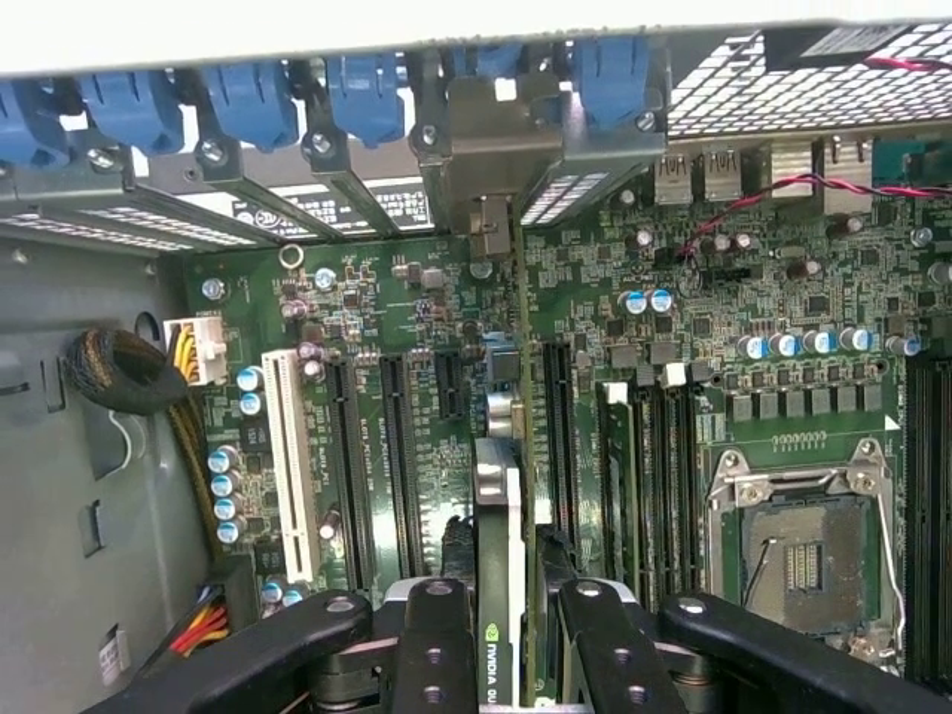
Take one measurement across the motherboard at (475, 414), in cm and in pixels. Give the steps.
Real span ~ 27.6 cm
Edge pixels: (204, 403), (907, 434)
Apparent span = sqrt((907 - 204)**2 + (434 - 403)**2) = 704 px
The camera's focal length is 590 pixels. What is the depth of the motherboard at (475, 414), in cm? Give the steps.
Distance = focal length * real span / apparent span = 590 * 27.6 / 704 = 23.1 cm
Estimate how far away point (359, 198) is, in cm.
14.0
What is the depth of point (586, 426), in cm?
22.7
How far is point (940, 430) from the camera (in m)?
0.231
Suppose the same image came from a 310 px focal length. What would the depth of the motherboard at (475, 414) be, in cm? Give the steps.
Distance = focal length * real span / apparent span = 310 * 27.6 / 704 = 12.2 cm
